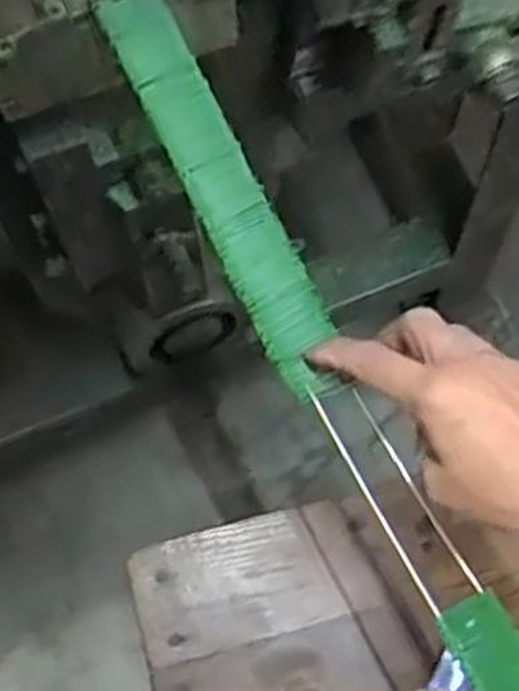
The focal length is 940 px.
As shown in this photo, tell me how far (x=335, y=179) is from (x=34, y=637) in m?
0.753

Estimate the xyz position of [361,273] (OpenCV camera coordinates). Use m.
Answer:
(0.116, -0.080, 1.070)

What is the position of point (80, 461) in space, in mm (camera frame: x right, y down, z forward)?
(-203, 132, 1062)

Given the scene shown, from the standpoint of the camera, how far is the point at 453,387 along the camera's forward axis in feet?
1.297

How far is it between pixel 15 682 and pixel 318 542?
559 millimetres

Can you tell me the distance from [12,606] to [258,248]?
0.716 metres

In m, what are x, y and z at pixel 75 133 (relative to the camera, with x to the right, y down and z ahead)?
(-0.118, -0.134, 0.628)

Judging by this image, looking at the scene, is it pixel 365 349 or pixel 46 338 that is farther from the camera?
pixel 46 338

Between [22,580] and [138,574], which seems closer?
[138,574]

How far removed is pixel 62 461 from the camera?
41.53 inches

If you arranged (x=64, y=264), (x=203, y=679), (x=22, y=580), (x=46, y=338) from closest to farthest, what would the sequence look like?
(x=203, y=679), (x=64, y=264), (x=22, y=580), (x=46, y=338)

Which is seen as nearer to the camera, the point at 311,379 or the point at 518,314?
the point at 311,379

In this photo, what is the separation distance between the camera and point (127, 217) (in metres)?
0.682

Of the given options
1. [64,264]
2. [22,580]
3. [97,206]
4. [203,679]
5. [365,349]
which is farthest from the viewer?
[22,580]

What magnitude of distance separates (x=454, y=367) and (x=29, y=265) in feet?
1.498

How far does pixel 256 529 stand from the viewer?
0.652 meters

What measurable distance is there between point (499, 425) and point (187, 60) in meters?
0.270

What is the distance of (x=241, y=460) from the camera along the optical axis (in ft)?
3.759

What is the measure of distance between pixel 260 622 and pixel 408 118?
2.364 ft

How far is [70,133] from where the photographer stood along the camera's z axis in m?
0.627

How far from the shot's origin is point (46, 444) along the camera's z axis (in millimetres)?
1049

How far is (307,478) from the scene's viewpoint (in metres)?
1.145

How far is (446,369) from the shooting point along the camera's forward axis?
15.78 inches
